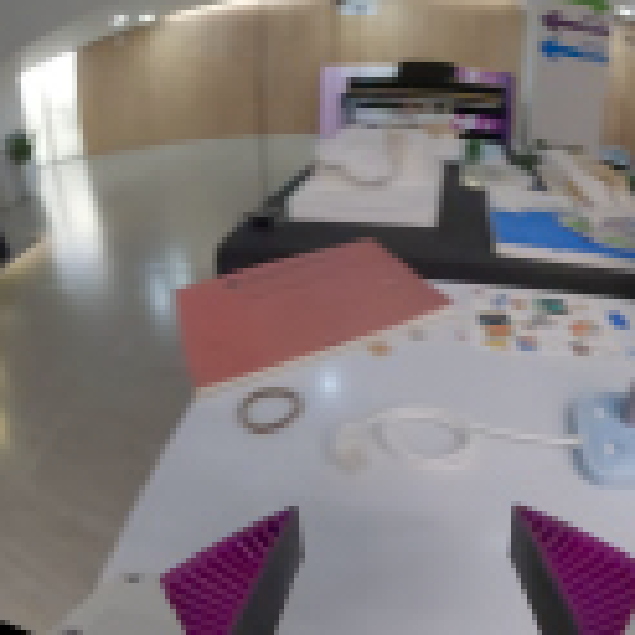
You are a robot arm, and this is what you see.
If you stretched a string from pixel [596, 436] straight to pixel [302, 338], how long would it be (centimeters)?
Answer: 38.8 centimeters.
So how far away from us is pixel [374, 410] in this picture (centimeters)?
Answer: 49.6 centimeters.
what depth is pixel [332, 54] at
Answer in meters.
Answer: 4.943 meters.
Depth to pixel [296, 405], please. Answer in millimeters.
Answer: 510 millimeters.
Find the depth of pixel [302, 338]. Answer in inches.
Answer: 24.0 inches.
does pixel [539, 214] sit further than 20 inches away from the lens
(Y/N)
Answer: Y.
